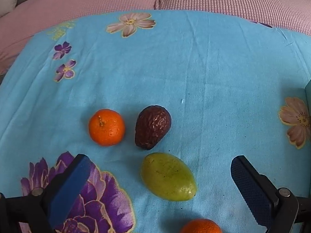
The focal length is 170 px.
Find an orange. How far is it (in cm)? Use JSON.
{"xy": [107, 127], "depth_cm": 15.8}
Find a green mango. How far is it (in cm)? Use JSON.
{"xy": [169, 176], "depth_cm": 12.4}
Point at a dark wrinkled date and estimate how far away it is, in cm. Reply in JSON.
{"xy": [153, 127], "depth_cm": 15.4}
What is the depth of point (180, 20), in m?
0.268
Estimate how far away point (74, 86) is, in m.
0.216
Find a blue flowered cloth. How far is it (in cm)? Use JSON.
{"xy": [211, 66], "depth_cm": 21.1}
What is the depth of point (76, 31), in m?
0.284
